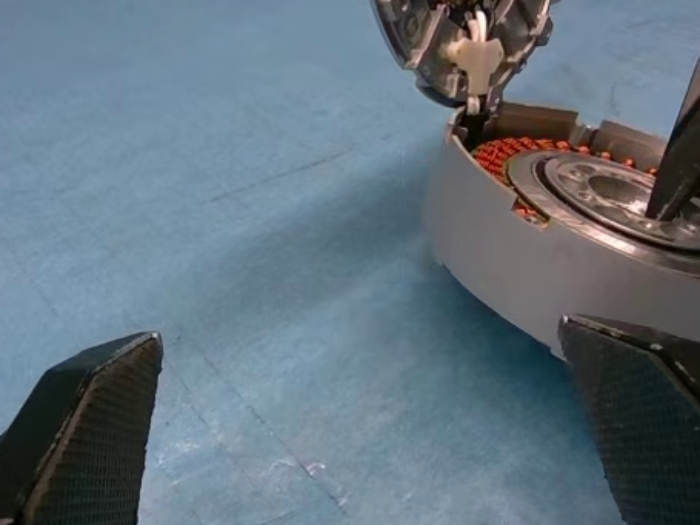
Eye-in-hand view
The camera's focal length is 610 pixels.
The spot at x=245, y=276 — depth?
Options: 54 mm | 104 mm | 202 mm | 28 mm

202 mm

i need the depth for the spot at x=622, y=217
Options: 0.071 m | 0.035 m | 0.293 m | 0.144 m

0.144 m

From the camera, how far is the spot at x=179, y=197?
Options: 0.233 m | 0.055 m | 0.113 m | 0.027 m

0.233 m

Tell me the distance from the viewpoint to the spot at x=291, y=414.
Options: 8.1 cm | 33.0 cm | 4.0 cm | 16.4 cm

16.4 cm

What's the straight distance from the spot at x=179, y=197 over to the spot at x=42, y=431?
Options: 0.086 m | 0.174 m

0.174 m

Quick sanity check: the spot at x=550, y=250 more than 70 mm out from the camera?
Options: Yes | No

Yes

